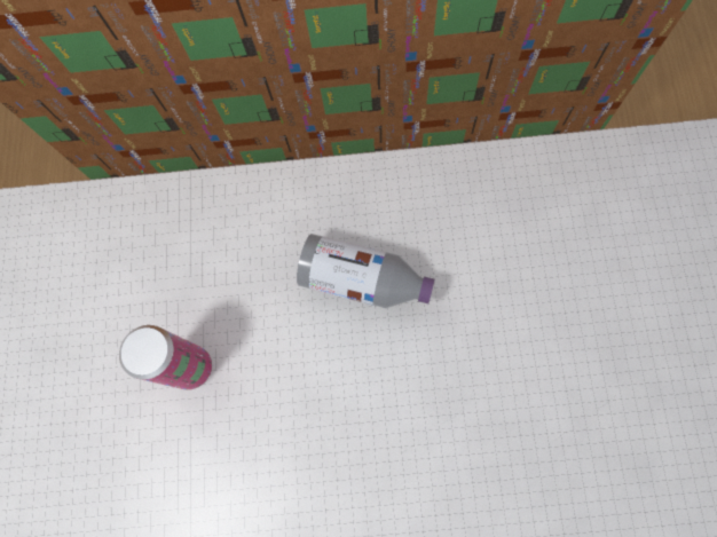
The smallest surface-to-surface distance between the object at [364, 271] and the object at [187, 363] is 5.2 in.
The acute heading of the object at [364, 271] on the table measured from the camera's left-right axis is 16 degrees.
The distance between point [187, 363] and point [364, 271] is 8.3 in.
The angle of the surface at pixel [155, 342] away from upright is 90 degrees.
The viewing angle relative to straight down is 17 degrees.
